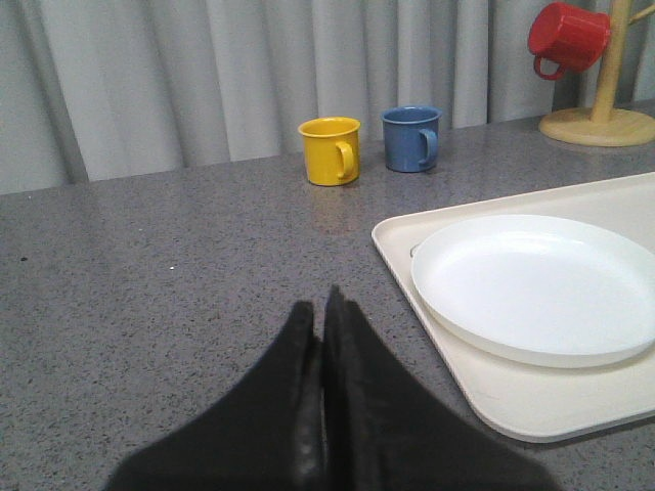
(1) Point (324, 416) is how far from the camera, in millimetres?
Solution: 106 millimetres.
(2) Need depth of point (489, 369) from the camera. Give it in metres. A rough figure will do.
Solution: 0.33 metres.
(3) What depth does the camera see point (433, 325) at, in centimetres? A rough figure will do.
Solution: 37 centimetres.
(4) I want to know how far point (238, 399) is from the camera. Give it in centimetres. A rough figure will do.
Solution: 8 centimetres.
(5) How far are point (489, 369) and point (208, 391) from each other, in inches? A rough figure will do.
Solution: 7 inches.
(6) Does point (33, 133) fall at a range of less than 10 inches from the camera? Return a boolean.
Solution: False
